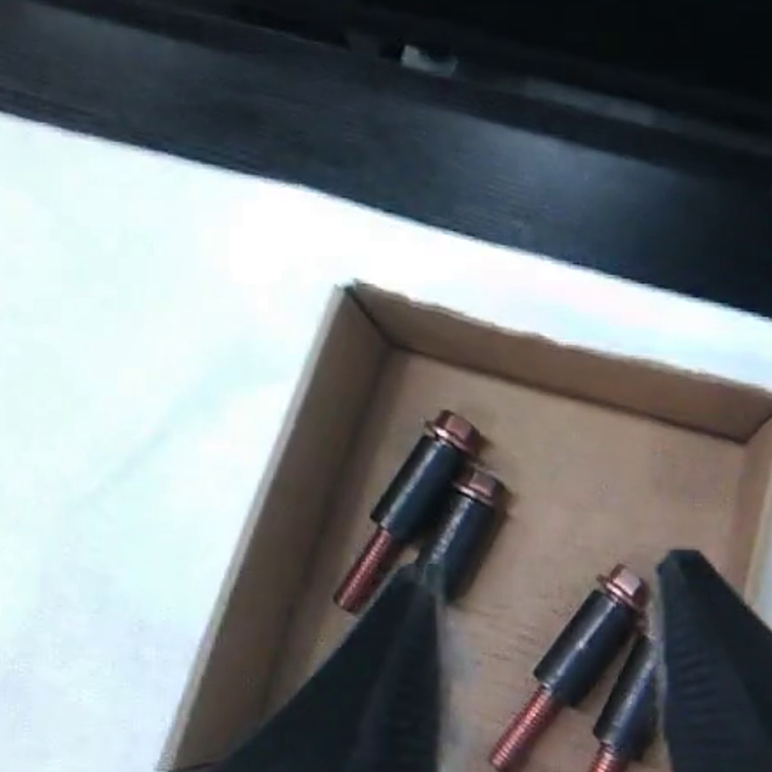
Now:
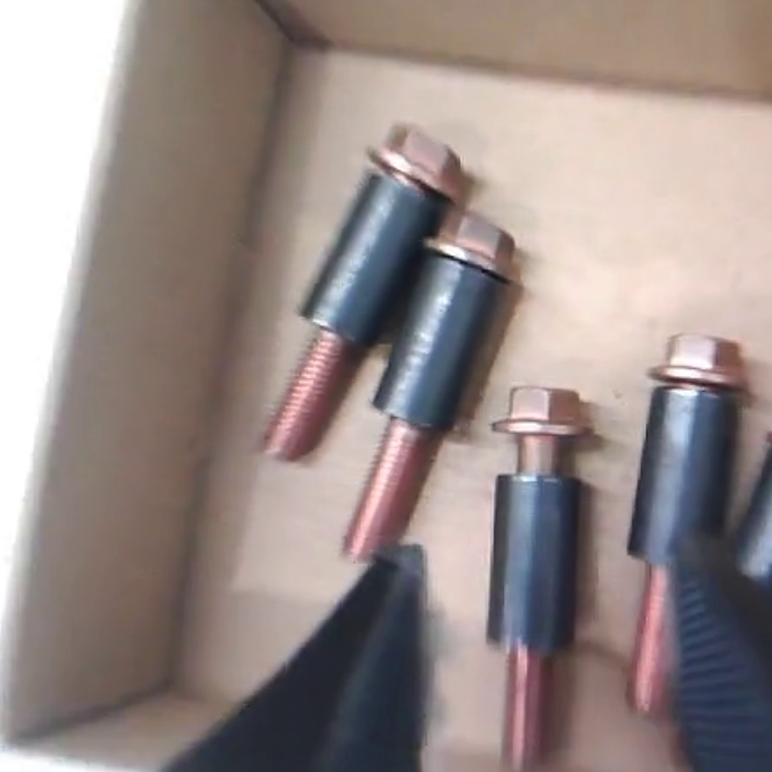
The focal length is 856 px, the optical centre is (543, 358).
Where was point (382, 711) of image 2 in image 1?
on the gripper
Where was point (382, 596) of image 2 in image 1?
on the gripper
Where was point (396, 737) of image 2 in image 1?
on the gripper
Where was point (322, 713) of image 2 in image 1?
on the gripper
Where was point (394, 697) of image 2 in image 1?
on the gripper
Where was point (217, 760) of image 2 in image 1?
on the gripper
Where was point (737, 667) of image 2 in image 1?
on the gripper
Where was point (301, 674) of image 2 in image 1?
on the gripper
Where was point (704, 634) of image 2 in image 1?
on the gripper
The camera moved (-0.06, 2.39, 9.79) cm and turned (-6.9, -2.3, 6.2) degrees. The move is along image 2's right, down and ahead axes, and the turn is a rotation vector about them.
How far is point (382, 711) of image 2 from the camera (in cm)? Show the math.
Same point in image 1: it moves with the camera, so can't triangulate
Estimated depth ≈ 8.5 cm
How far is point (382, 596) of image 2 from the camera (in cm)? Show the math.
Same point in image 1: it moves with the camera, so can't triangulate
Estimated depth ≈ 10.2 cm
